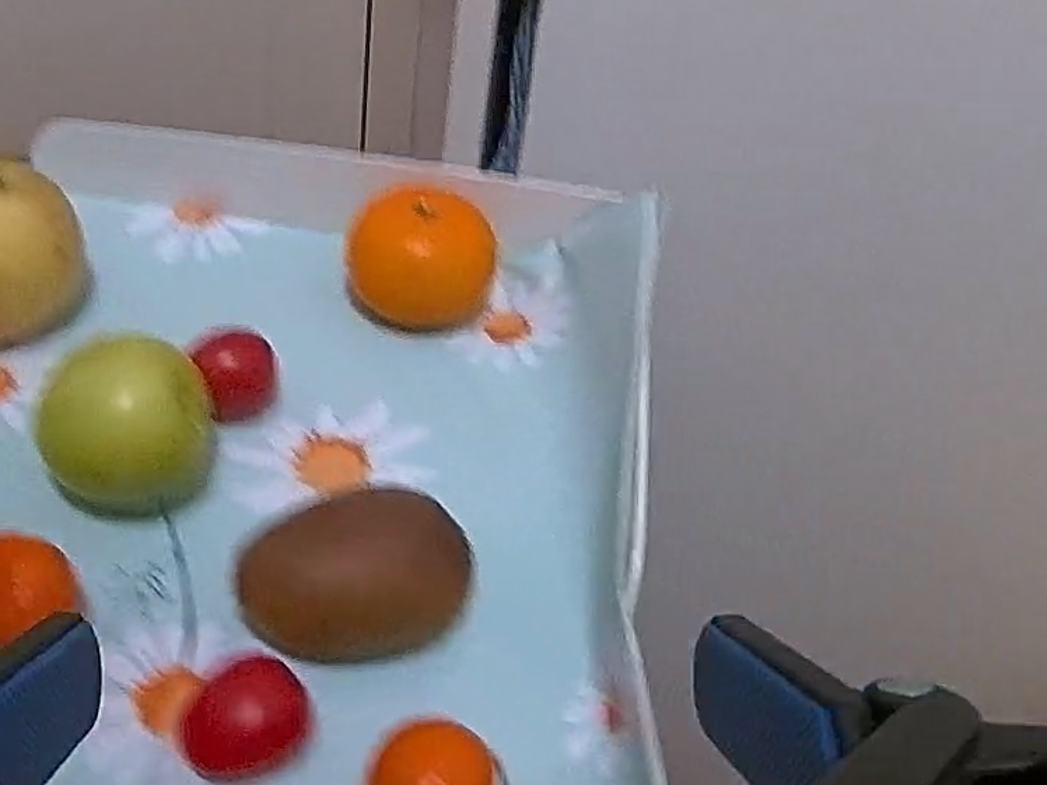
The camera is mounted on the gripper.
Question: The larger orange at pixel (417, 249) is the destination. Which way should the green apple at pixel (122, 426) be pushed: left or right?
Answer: right

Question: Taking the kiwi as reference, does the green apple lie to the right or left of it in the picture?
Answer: left

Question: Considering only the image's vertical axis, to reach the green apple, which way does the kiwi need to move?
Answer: up

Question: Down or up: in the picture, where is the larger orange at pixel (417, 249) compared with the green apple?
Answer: up

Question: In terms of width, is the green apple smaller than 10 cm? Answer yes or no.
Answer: yes

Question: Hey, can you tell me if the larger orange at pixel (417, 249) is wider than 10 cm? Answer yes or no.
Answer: no

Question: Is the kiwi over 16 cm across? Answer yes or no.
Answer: no

